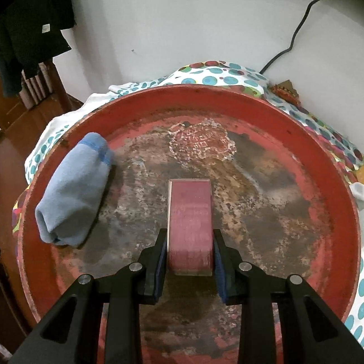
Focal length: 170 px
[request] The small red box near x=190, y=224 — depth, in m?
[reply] 0.111 meters
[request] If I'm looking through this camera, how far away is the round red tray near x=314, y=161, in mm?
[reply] 161 millimeters
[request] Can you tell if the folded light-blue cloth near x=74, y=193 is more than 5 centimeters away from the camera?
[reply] yes
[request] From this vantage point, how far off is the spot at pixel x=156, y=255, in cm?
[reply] 8.8 centimeters
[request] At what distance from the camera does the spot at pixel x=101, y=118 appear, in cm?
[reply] 17.8 centimeters
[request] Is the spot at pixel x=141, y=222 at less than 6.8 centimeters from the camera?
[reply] no
